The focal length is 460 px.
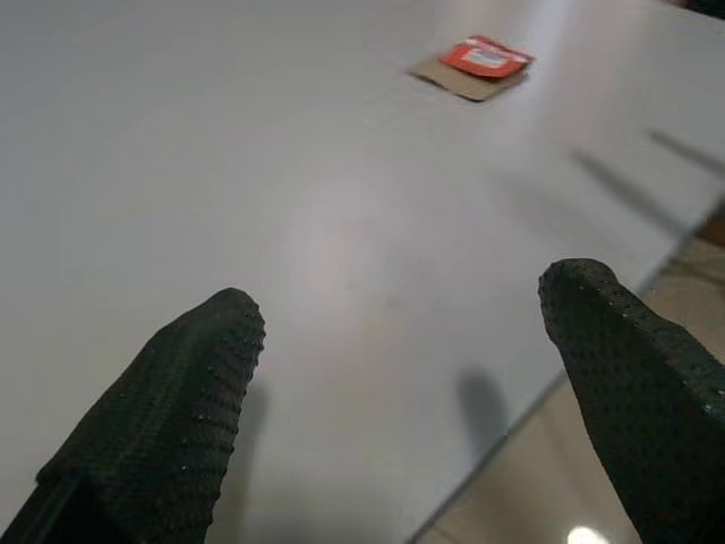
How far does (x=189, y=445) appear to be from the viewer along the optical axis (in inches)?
2.50

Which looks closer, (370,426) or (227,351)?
(227,351)

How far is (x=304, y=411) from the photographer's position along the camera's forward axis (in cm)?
14.0

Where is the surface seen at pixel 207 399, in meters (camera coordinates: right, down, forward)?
(-0.024, 0.019, 0.069)

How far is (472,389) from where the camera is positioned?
152 mm

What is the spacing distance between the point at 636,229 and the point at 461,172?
8.9cm

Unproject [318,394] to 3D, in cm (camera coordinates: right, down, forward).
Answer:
(-1.5, 3.8, 14.4)

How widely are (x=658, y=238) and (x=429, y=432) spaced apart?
0.158m

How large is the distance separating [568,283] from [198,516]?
0.074m

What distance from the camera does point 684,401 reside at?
60mm

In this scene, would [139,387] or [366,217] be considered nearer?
[139,387]

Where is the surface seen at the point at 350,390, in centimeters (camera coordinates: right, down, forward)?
(-0.5, 3.8, 14.7)

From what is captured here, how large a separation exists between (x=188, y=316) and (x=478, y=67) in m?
0.317

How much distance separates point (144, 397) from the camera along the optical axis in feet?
0.206

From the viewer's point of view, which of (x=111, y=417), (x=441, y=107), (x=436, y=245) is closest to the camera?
(x=111, y=417)

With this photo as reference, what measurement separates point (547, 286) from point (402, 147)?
176 millimetres

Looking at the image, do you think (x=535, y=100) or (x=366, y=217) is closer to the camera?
(x=366, y=217)

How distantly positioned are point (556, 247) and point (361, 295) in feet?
0.314

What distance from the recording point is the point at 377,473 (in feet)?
0.426

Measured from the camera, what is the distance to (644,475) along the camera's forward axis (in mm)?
66

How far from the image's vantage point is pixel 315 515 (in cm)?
12.0

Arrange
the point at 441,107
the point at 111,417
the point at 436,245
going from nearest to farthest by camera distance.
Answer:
the point at 111,417
the point at 436,245
the point at 441,107

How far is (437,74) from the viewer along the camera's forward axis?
0.331 m
